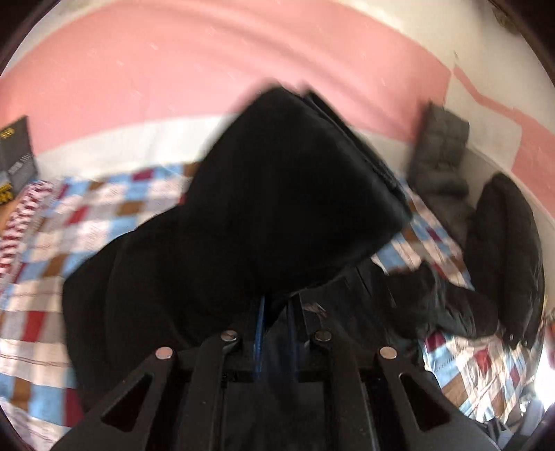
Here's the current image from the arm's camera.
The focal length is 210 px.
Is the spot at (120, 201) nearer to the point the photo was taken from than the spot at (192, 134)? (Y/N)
Y
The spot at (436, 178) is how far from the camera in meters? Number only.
0.663
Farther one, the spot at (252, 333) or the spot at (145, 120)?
spot at (145, 120)
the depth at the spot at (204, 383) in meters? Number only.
0.050
